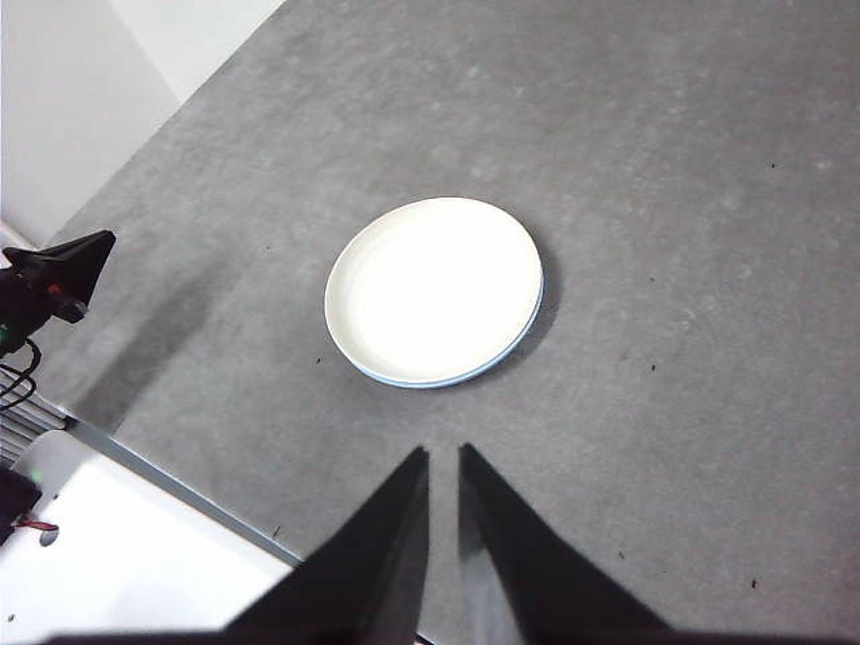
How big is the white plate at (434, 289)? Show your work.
True size ≈ 20.0 cm
Edges: (328, 328), (538, 258)
Size in the image = √((538 − 328)² + (328 − 258)²) = 221 px
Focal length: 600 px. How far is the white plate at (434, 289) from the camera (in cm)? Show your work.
Distance = focal length × true size ÷ size in the image = 600 × 20.0 ÷ 221 = 54.3 cm
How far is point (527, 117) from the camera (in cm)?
68.2
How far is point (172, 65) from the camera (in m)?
1.425
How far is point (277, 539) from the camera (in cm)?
49.0
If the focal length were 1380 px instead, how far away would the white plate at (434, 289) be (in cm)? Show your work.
Distance = focal length × true size ÷ size in the image = 1380 × 20.0 ÷ 221 = 124.9 cm
